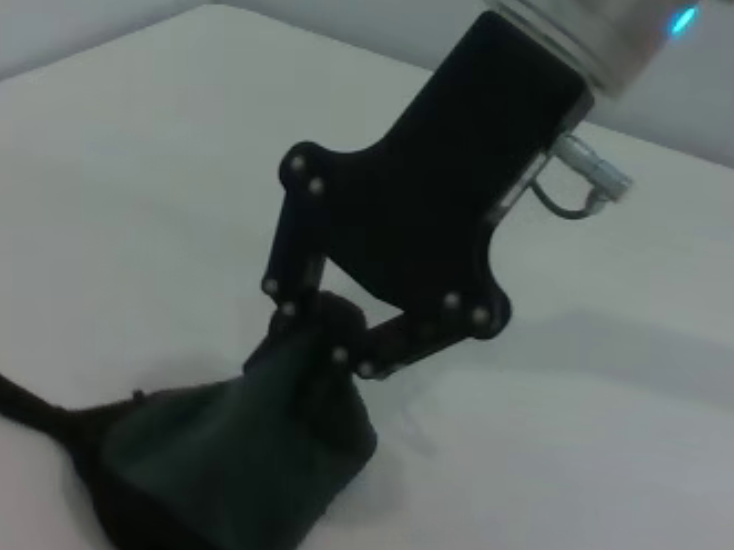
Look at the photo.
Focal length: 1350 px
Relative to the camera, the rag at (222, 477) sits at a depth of 42.0cm.
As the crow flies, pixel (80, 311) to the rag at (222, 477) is 13.6cm.
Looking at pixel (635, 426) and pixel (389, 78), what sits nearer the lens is pixel (635, 426).
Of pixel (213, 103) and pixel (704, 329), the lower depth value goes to pixel (704, 329).
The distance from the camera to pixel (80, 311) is 52.8cm.
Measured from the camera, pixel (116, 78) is 75.9cm away.
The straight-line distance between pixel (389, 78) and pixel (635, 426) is 38.8cm.
